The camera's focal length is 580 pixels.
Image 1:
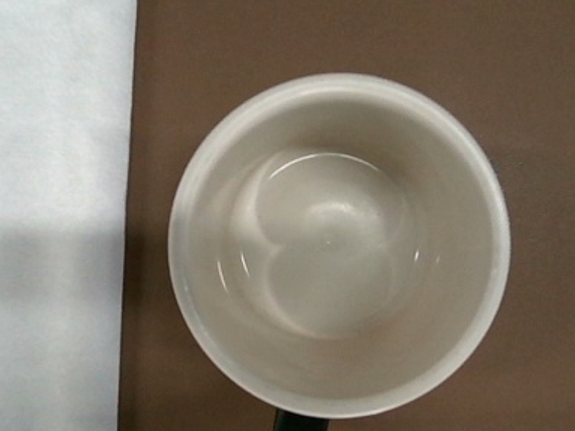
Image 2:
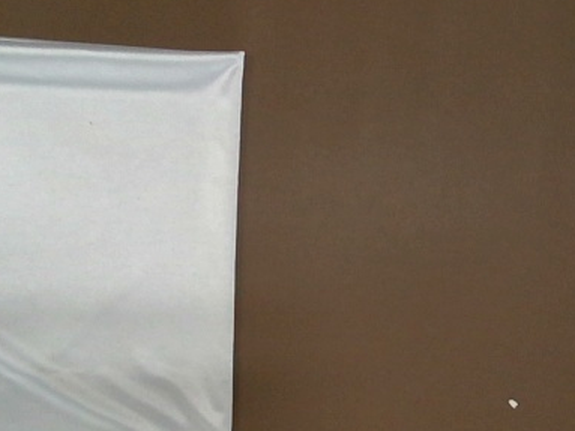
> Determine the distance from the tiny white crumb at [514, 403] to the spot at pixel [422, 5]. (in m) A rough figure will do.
In the real scene, the tiny white crumb at [514, 403] and the spot at pixel [422, 5] are separated by 0.41 metres, point to point.
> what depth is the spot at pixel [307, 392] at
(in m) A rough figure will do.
Looking through the camera, the spot at pixel [307, 392] is about 0.58 metres away.
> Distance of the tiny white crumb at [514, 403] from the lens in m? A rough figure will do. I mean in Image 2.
Relative to the camera, the tiny white crumb at [514, 403] sits at a depth of 0.57 metres.
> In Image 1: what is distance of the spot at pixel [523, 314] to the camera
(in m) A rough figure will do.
As far as I can tell, the spot at pixel [523, 314] is 0.23 metres from the camera.
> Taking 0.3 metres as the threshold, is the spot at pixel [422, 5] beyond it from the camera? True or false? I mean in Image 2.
True.
